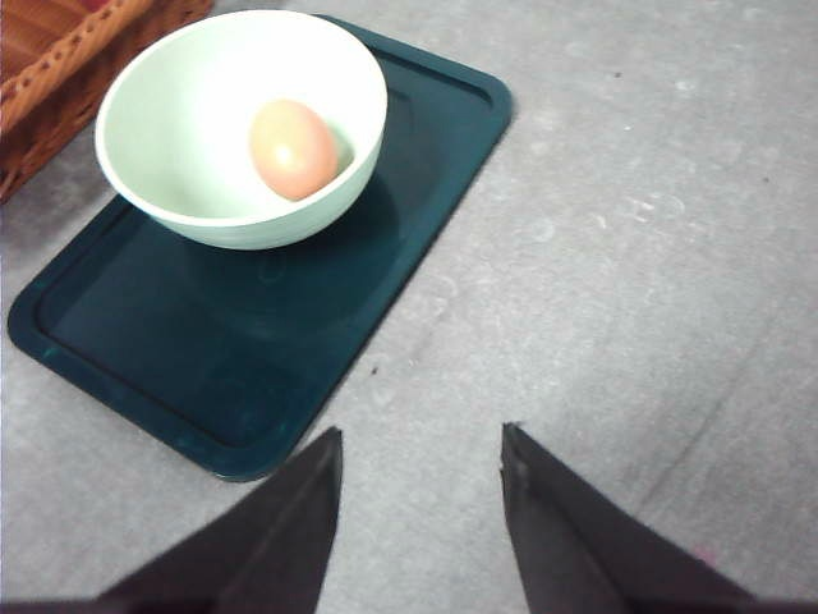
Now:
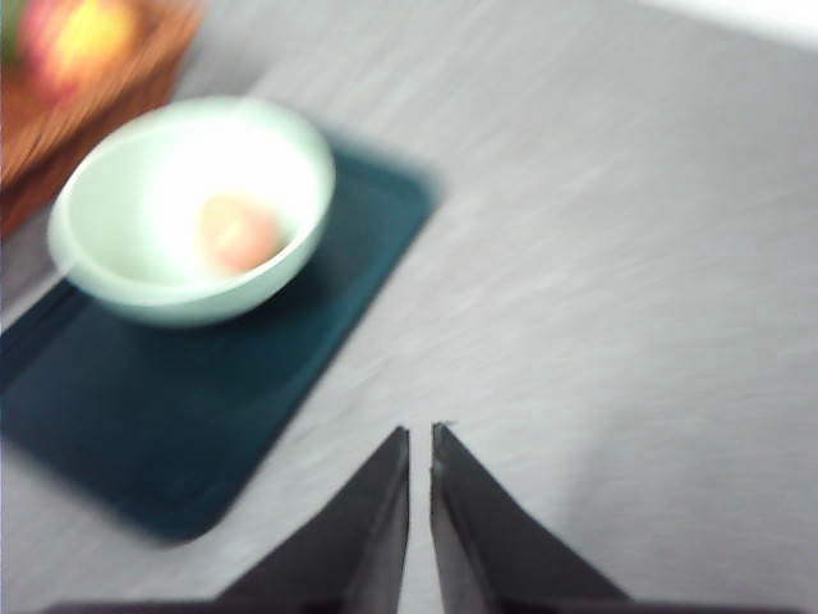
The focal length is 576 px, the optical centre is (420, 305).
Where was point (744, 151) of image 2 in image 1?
out of view
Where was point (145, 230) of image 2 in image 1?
[197, 146]
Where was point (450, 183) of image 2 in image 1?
[528, 93]
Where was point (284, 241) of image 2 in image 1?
[347, 159]
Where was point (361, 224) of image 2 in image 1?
[429, 140]
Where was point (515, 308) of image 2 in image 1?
[603, 238]
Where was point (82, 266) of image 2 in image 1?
[134, 186]
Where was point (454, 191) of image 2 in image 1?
[533, 102]
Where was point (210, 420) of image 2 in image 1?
[274, 353]
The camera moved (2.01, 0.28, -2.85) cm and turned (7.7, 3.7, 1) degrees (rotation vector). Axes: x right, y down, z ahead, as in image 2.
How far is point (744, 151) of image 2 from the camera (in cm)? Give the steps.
Match in image 1: out of view, so can't triangulate
Estimated depth ≈ 43.6 cm
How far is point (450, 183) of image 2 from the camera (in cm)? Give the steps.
Match in image 1: (528, 93)
Lens distortion: small
Without the rotation = (528, 93) rotated by (-7.7, -3.7, -1) degrees = (484, 177)
Parallax in x = 484 - 450 = 34 px
Pixels from centre = 484 - 420 = 64 px
Depth = (focal length · move right - pixels from centre · move ahead) / parallax = (576 · 2.01 - 64 · (-2.85)) / 34 = (1157.76 - (-182.4)) / 34 = 1340.16 / 34 = 39.4 cm
